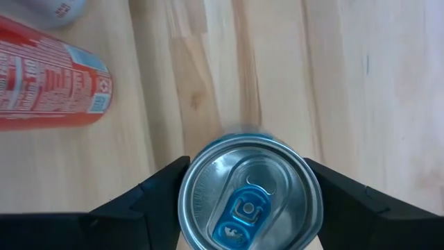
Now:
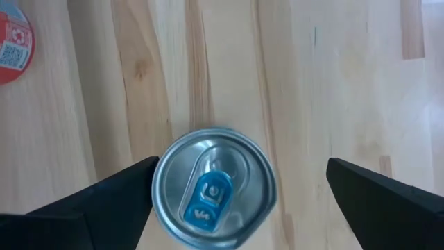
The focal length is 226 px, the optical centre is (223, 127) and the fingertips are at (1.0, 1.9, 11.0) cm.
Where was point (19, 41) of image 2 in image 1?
[104, 90]
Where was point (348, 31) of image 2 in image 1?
[404, 57]
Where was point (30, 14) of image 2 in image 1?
[109, 65]
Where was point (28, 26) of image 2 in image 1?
[109, 74]
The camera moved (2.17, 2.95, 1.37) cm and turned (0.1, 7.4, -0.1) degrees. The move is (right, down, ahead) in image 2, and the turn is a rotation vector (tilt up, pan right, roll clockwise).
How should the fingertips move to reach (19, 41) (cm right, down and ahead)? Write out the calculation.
In image 1: (104, 90)
Lens distortion: small
With the camera's turn undone = (104, 90) rotated by (-0.1, -7.4, 0.1) degrees = (64, 87)
Disparity in y = 87 − 41 = 46 px
Pixels from centre = 87 − 127 = -40 px
Depth = (focal length × move down − pixels from centre × move ahead) ÷ disparity = (226 × 2.95 − (-40) × 1.37) ÷ 46 = (666.7 − (-54.8)) ÷ 46 = 721.5 ÷ 46 = 15.7 cm
Right of the camera ≈ -14.4 cm
Down from the camera ≈ -6.1 cm
Offset = (right, down, depth) − fingertips = (-14.4, -6.1, 15.7) − (1.0, 1.9, 11.0) = (-15.4, -8.0, 4.7) cm
Between the fingers? no
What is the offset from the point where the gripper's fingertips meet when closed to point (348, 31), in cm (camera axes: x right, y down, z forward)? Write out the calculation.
In image 1: (404, 57)
Lens distortion: small
With the camera's turn undone = (404, 57) rotated by (-0.1, -7.4, 0.1) degrees = (360, 64)
Disparity in y = 64 − 31 = 33 px
Pixels from centre = 64 − 127 = -63 px
Depth = (focal length × move down − pixels from centre × move ahead) ÷ disparity = (226 × 2.95 − (-63) × 1.37) ÷ 33 = (666.7 − (-86.31)) ÷ 33 = 753.01 ÷ 33 = 22.8 cm
Right of the camera ≈ 12.8 cm
Down from the camera ≈ -9.8 cm
Offset = (right, down, depth) − fingertips = (12.8, -9.8, 22.8) − (1.0, 1.9, 11.0) = (11.8, -11.7, 11.8) cm
Between the fingers? no
